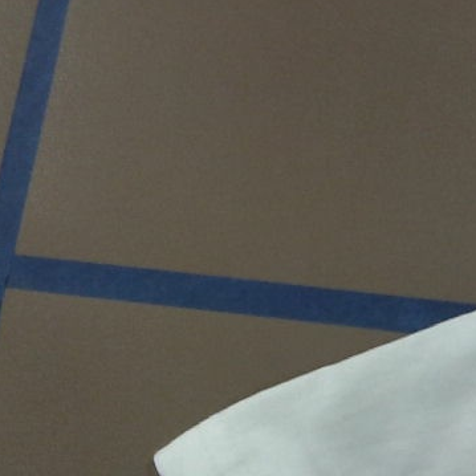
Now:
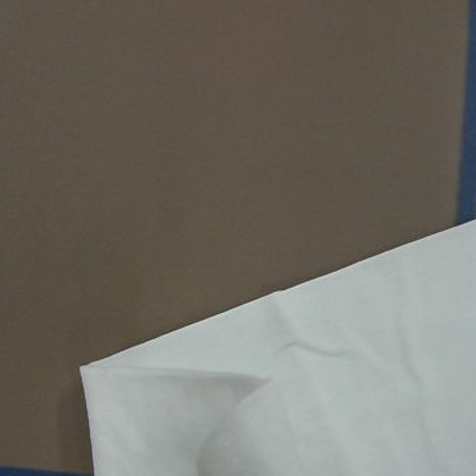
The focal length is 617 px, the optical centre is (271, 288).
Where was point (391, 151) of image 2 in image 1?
out of view
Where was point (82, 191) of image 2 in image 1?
out of view
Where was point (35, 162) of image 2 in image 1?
out of view
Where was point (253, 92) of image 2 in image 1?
out of view
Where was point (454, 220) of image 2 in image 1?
out of view
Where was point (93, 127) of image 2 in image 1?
out of view
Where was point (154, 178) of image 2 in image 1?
out of view
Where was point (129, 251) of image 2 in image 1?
out of view
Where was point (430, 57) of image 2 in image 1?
out of view
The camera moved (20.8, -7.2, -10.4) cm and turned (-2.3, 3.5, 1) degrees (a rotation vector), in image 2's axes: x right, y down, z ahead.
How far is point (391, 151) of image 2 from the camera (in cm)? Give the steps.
In image 1: out of view, so can't triangulate
Depth ≈ 30.1 cm
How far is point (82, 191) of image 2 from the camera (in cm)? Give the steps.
In image 1: out of view, so can't triangulate
Depth ≈ 29.5 cm
